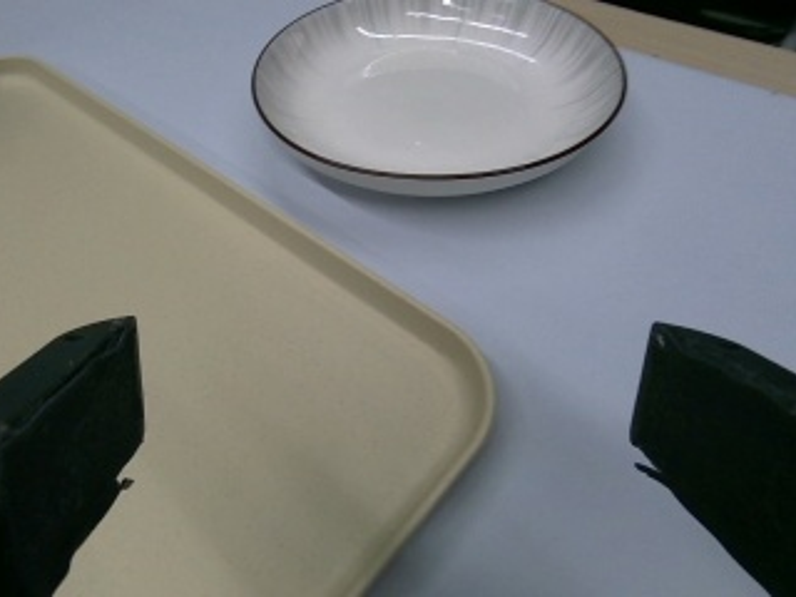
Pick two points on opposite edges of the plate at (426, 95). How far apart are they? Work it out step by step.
Real span: about 17.0 cm
Edges: (254, 98), (623, 98)
Span in pixels = 623 - 254 = 369 px
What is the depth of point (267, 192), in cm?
26.4
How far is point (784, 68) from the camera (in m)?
0.336
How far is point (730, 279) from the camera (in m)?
0.215
